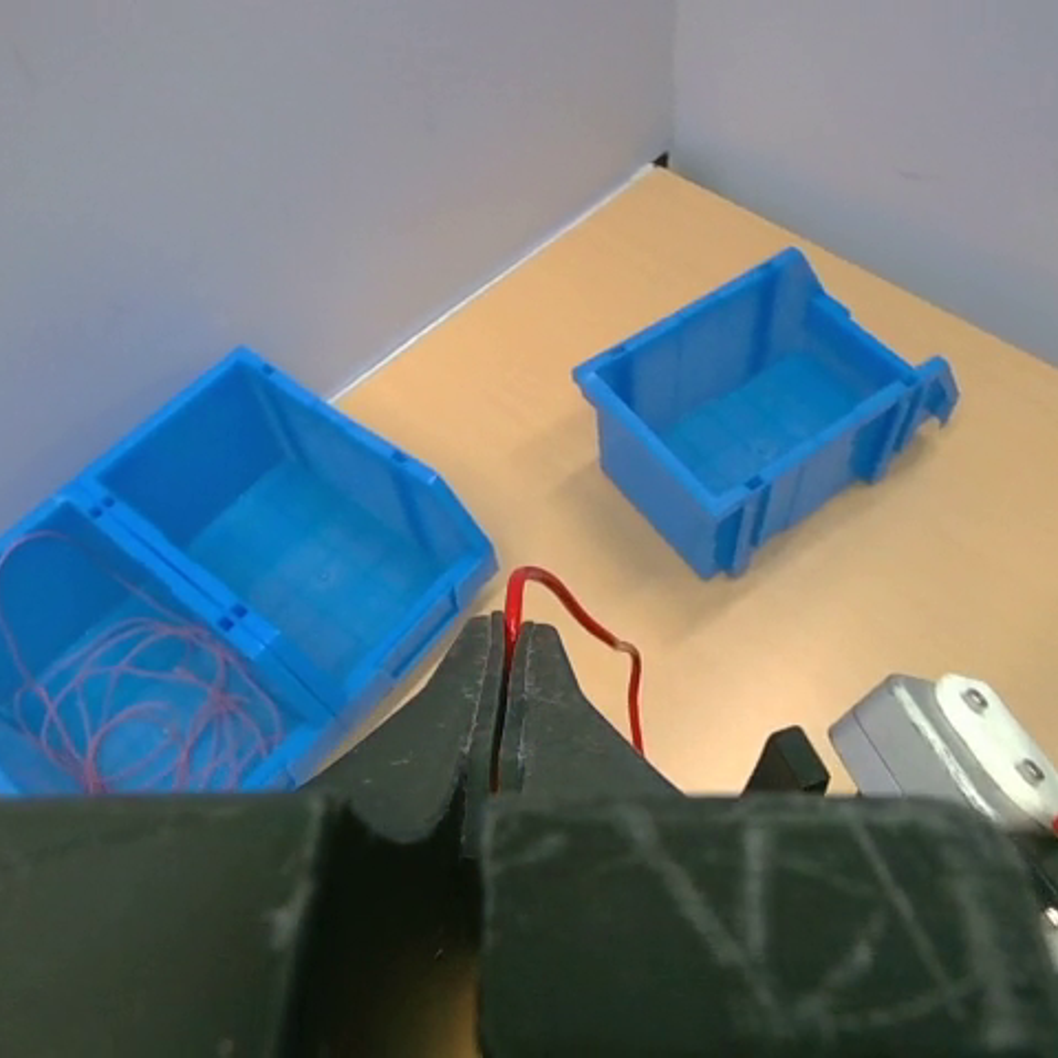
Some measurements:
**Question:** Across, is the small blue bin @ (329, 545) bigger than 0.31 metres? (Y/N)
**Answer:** N

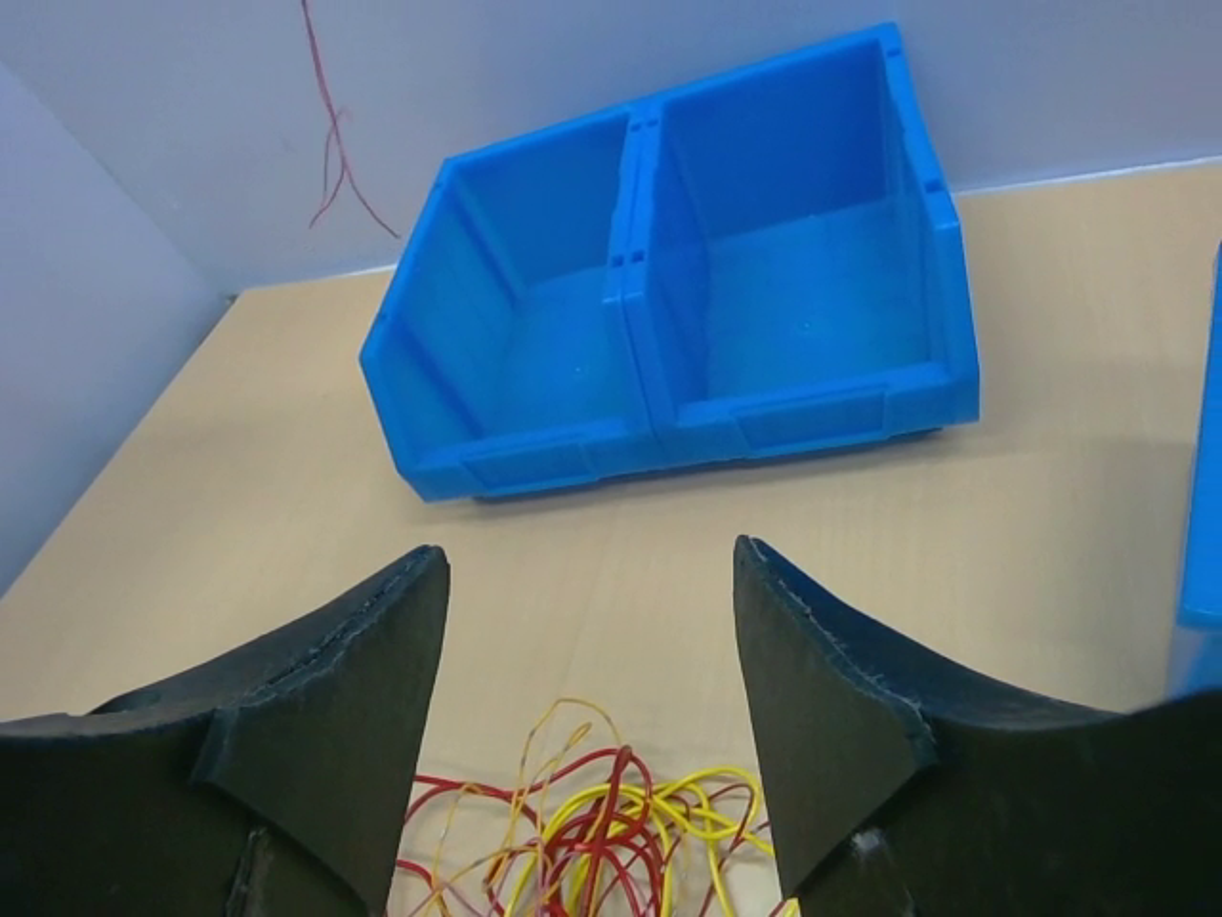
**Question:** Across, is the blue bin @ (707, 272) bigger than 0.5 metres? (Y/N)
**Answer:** N

